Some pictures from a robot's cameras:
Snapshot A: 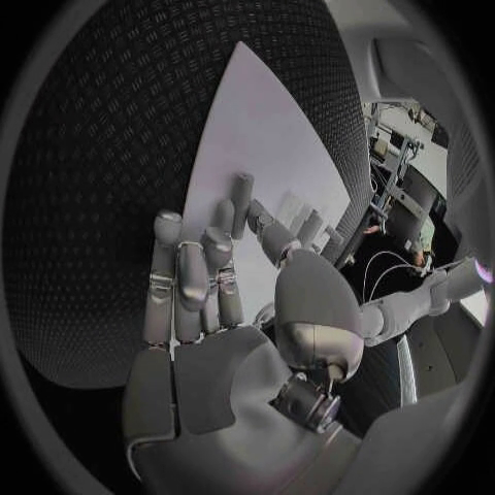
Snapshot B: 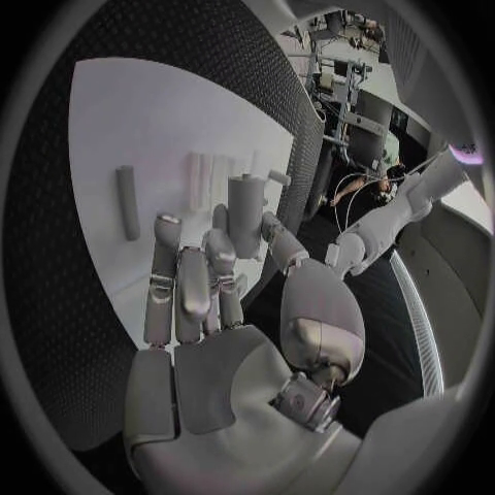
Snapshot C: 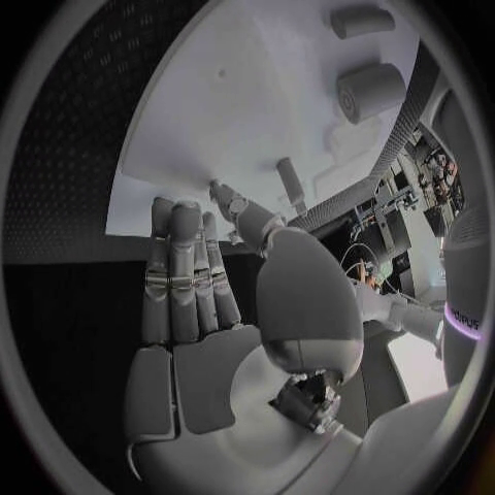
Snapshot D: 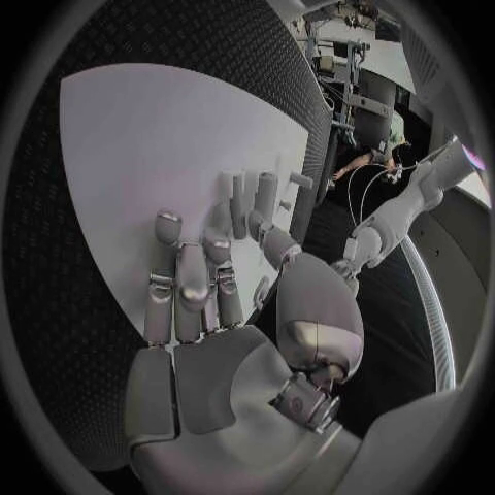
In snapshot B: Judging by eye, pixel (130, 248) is 11 centimetres from the camera.
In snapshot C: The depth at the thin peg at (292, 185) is 12 centimetres.
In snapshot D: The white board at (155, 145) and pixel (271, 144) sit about 15 centimetres from each other.
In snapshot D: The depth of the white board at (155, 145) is 7 centimetres.
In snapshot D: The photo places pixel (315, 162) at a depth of 42 centimetres.
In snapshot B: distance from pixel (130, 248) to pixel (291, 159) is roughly 38 centimetres
